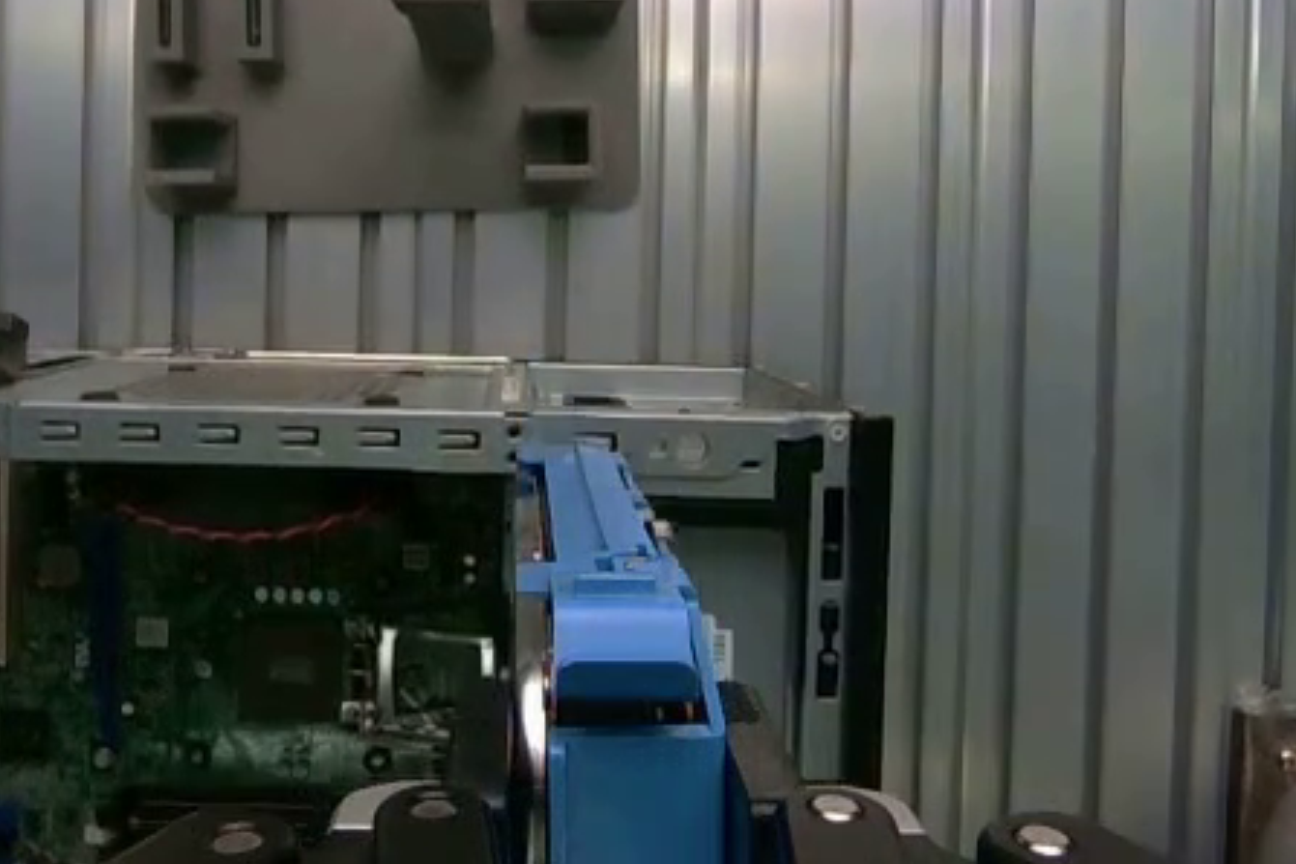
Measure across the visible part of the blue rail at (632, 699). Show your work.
Real span ≈ 2.0 cm
Endpoints: (551, 706), (718, 692)
Span in the image = √((718 − 551)² + (706 − 692)²) = 168 px
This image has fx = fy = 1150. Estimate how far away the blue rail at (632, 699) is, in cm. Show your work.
Distance from the camera = focal length × real span ÷ span in the image = 1150 × 2.0 ÷ 168 = 13.7 cm
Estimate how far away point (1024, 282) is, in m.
0.494
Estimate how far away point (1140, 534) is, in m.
0.496
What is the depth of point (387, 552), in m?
0.471
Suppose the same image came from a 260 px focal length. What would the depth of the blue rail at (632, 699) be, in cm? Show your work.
Distance from the camera = focal length × real span ÷ span in the image = 260 × 2.0 ÷ 168 = 3.1 cm
